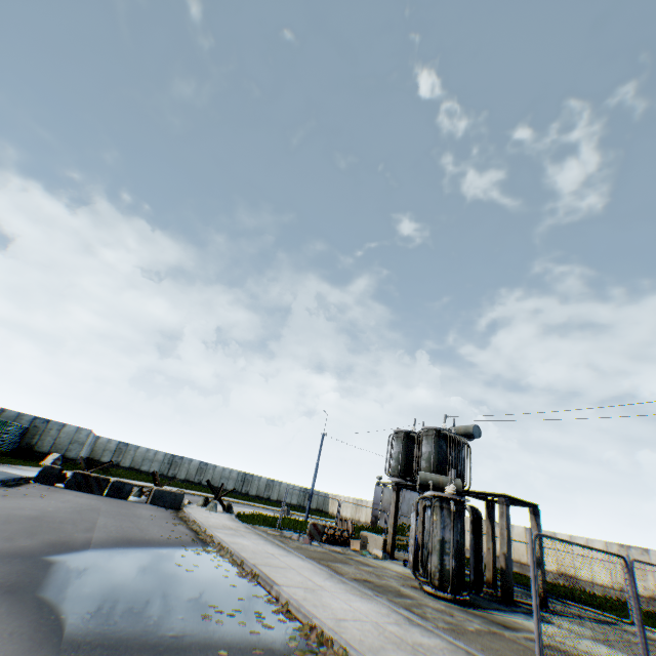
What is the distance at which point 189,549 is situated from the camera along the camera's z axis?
980 cm

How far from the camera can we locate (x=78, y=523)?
990 cm

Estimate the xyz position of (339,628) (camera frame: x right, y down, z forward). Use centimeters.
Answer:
(20, 522, 569)

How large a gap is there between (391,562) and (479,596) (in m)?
4.64

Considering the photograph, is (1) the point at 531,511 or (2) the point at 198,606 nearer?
(2) the point at 198,606

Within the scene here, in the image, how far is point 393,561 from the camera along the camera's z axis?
16328 millimetres

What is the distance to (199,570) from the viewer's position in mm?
7973

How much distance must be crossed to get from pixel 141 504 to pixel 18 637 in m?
15.9

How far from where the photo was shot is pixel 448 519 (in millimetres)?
11062

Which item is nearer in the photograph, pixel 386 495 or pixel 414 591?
pixel 414 591

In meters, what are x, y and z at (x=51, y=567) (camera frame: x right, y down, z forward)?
(-5.08, 4.40, 6.03)

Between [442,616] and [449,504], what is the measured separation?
3.61 meters

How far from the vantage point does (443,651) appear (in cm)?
577

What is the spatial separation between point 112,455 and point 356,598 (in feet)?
154

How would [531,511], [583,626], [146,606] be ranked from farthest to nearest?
[531,511]
[583,626]
[146,606]

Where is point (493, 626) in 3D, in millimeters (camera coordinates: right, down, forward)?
(4156, 7501, 8234)

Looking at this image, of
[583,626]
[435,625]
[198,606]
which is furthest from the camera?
[583,626]

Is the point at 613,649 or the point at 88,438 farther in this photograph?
the point at 88,438

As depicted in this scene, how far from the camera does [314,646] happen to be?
5301 millimetres

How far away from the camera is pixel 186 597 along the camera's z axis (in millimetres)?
6105

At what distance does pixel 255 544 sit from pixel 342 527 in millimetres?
8366

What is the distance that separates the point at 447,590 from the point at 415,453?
26.4ft

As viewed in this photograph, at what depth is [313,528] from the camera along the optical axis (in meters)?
17.4
